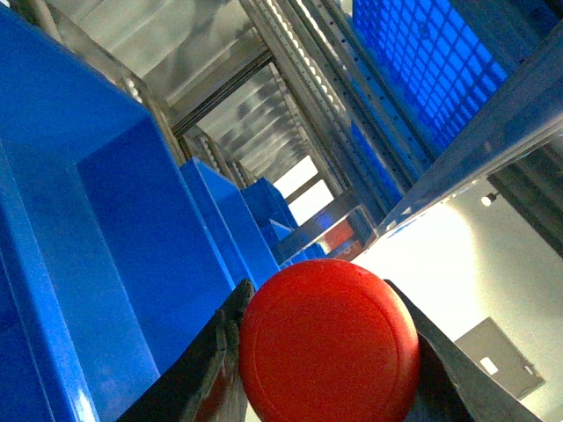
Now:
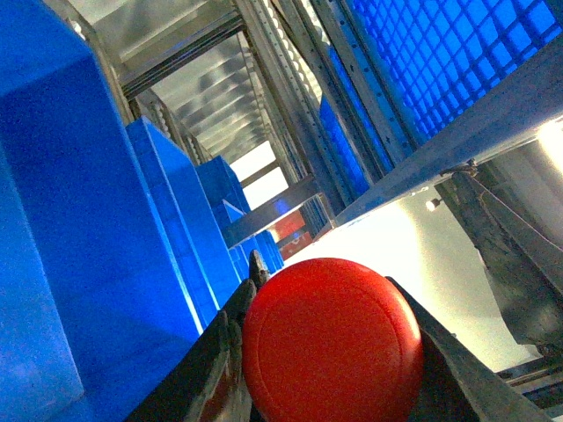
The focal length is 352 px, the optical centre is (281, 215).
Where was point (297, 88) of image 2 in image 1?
[328, 109]
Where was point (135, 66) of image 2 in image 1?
[181, 108]
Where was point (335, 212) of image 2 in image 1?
[377, 221]
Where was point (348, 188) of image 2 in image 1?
[387, 198]
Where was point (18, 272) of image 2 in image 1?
[109, 300]
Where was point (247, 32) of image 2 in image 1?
[276, 63]
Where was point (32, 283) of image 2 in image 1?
[120, 309]
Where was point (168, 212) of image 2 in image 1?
[222, 238]
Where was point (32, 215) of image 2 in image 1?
[114, 253]
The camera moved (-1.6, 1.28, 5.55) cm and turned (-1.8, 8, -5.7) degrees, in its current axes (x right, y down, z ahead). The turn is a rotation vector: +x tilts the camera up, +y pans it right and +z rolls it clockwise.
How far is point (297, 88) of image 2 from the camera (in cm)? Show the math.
Match in image 1: (328, 109)
Lens distortion: small
With the camera's turn undone = (328, 109) rotated by (1.8, -8, 5.7) degrees = (290, 101)
Disparity in y = 101 − 88 = 13 px
Pixels from centre = 101 − 215 = -114 px
Depth = (focal length × move down − pixels from centre × move ahead) / disparity = (352 × 1.28 − (-114) × 5.55) / 13 = (450.56 − (-632.7)) / 13 = 1083.26 / 13 = 83.3 cm
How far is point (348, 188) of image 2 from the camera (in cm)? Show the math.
Match in image 1: (387, 198)
Lens distortion: small
With the camera's turn undone = (387, 198) rotated by (1.8, -8, 5.7) degrees = (337, 196)
Disparity in x = 337 − 348 = -11 px
Pixels from centre = 337 − 281 = 56 px
Depth = (focal length × move right − pixels from centre × move ahead) / disparity = (352 × (-1.6) − 56 × 5.55) / (-11) = (-563.2 − 310.8) / (-11) = -874 / (-11) = 79.5 cm
